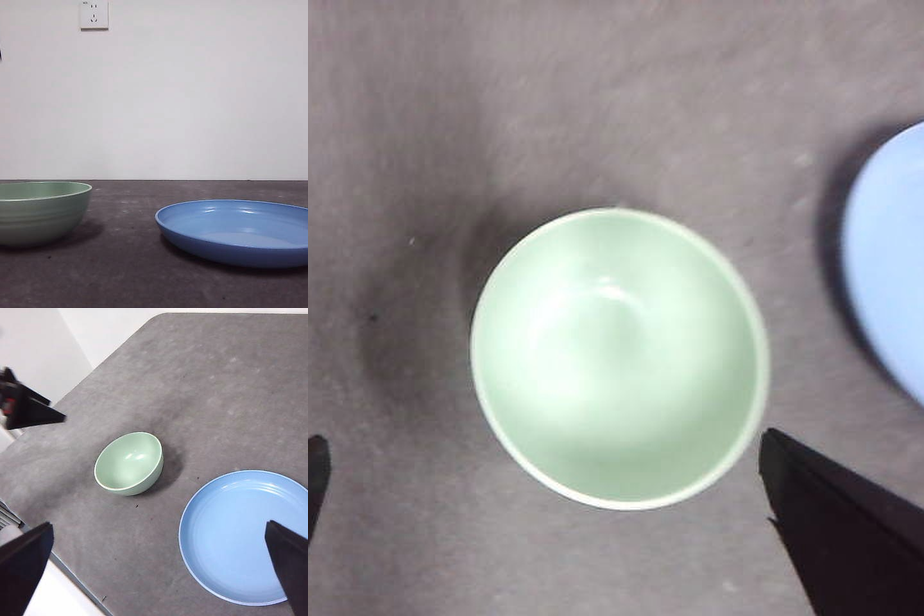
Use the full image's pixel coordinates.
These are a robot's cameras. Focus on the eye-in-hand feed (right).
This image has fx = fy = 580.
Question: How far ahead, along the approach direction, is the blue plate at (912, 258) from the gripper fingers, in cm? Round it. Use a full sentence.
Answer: Depth-wise, along the approach, the blue plate at (912, 258) lies in front of the fingers by 23 centimetres.

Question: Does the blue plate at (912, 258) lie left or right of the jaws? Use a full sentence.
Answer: With the gripper as reference, the blue plate at (912, 258) sits to the right.

